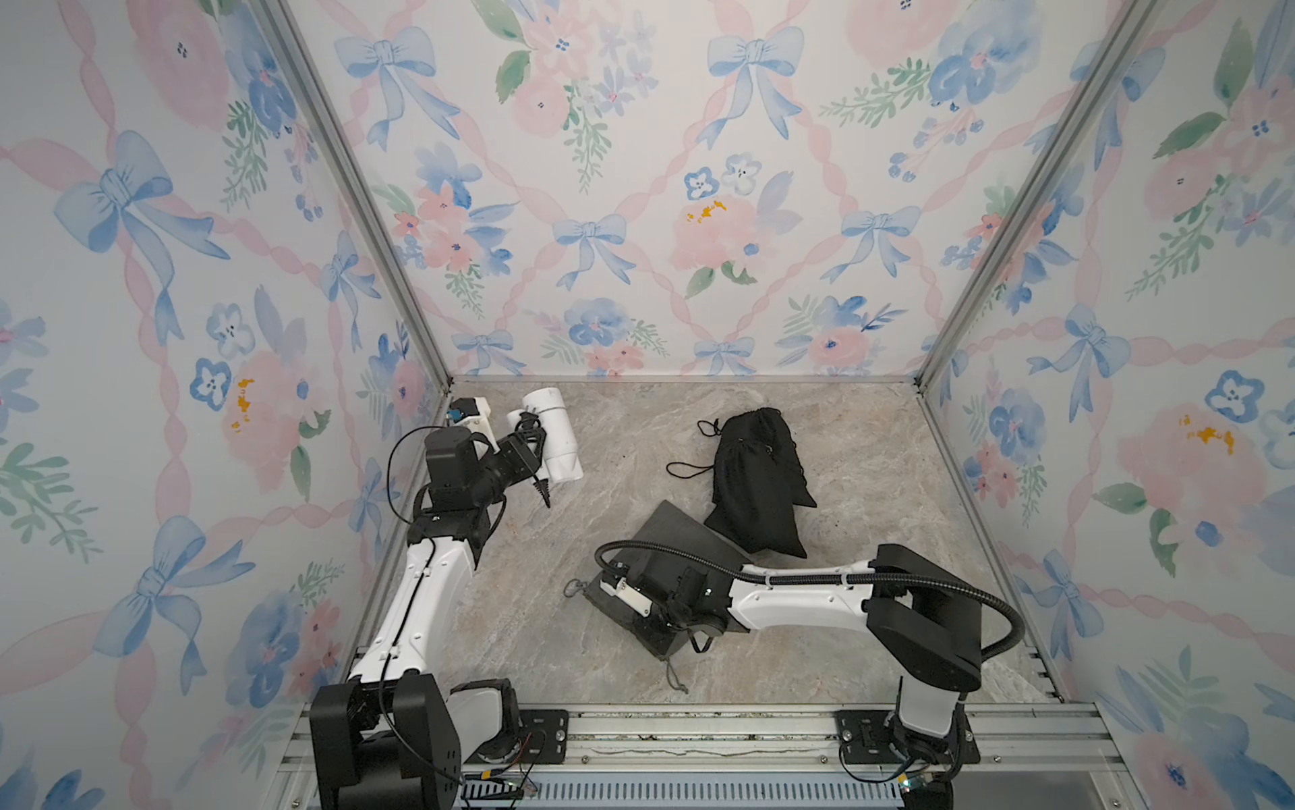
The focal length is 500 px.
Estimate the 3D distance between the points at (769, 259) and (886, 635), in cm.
77.5
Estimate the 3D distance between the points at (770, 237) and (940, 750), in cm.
86.7
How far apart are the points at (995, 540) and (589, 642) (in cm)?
82.8
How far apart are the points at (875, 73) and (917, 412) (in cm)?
70.1
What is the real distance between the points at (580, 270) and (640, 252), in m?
0.131
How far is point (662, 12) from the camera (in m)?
0.726
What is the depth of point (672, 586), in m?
0.664
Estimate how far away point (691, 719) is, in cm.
78.3
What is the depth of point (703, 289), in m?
1.074
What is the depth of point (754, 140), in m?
0.851
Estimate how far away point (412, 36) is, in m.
0.737
